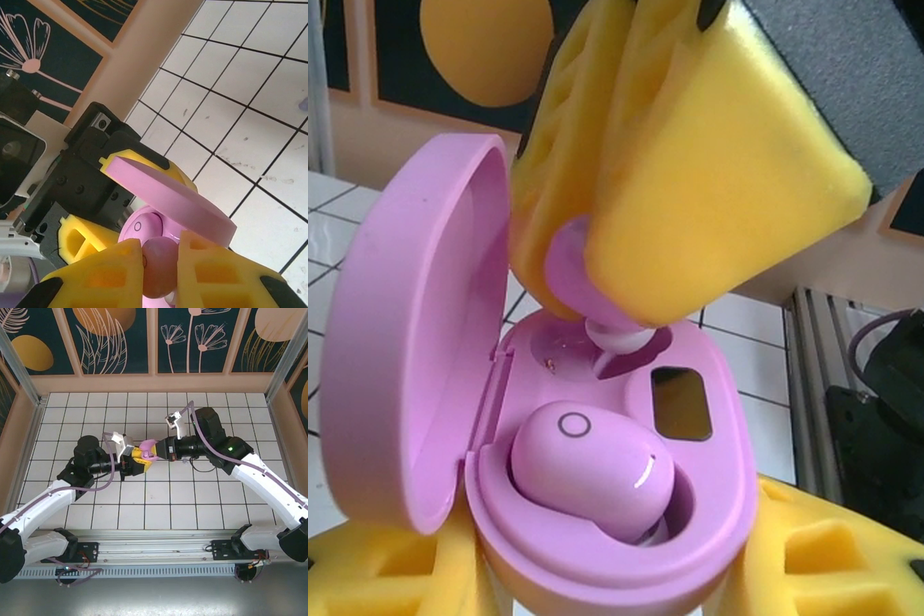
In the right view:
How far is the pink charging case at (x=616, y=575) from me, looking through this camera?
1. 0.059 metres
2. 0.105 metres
1
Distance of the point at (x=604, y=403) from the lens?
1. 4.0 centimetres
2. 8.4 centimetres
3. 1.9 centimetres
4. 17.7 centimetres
2
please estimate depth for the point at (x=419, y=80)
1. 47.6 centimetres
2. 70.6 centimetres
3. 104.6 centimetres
2
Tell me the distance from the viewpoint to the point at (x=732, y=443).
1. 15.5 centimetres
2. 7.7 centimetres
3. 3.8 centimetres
2
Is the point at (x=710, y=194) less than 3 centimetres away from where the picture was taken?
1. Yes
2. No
2
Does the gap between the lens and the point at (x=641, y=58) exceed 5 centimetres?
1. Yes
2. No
1
